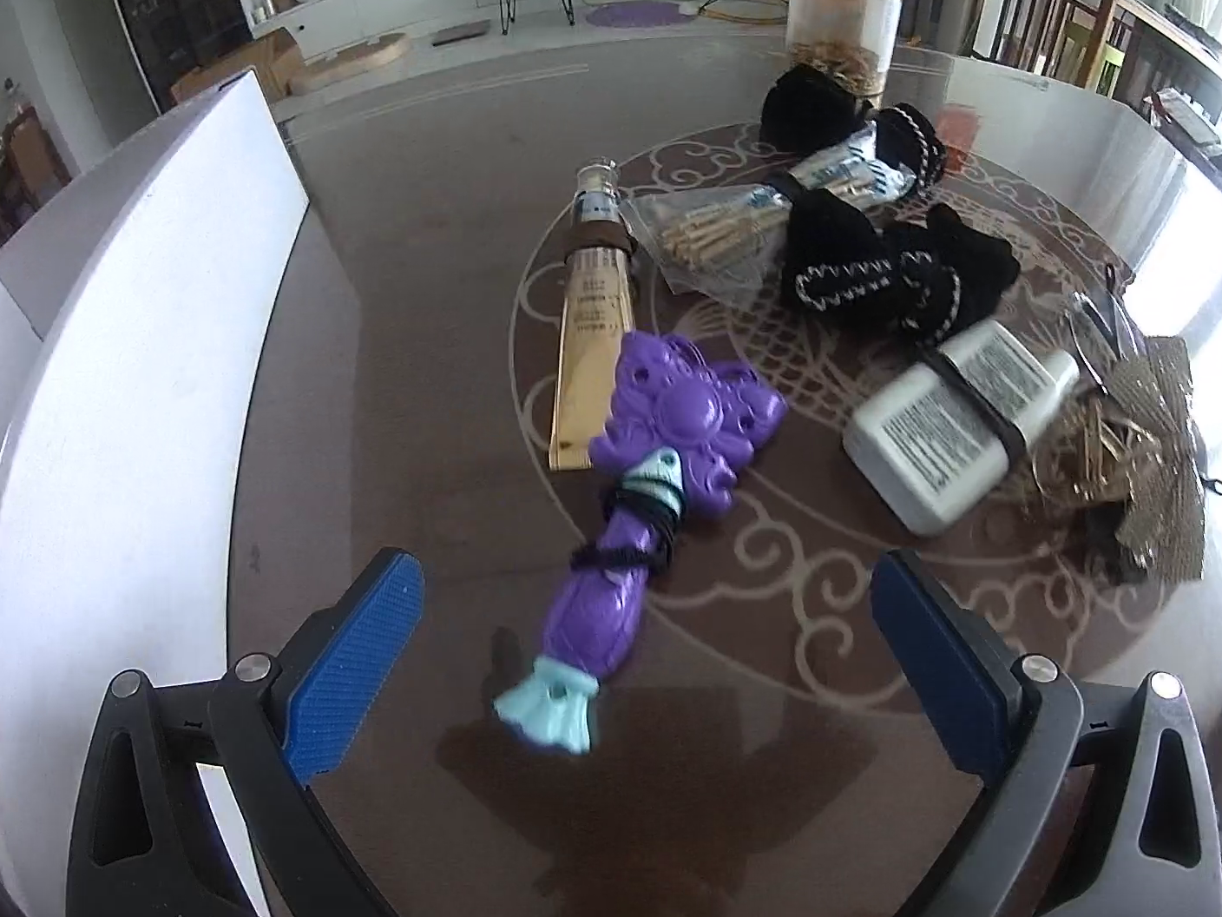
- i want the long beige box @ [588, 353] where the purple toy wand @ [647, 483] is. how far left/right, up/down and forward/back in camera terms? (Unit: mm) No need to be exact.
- Right: 19 mm; down: 36 mm; back: 38 mm.
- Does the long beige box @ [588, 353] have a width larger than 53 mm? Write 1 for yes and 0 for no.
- 0
